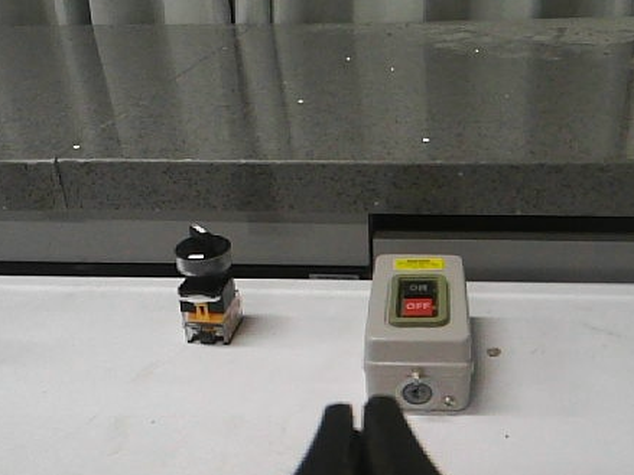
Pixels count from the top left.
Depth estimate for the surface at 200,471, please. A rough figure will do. 0.36 m
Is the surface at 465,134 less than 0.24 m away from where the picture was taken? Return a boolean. False
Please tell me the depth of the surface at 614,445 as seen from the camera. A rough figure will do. 0.36 m
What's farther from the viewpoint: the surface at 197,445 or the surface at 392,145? The surface at 392,145
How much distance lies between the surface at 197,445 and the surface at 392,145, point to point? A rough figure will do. 0.26 m
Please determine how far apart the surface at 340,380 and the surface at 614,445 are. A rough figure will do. 0.16 m
